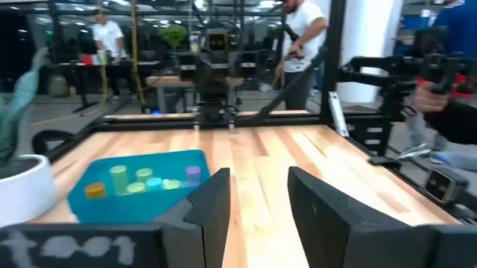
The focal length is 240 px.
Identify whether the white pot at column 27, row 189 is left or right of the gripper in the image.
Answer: left
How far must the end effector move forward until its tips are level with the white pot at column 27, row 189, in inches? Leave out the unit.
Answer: 8.0
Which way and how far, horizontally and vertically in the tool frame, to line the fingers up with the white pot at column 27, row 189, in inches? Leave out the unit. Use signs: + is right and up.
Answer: -12.7, -5.4
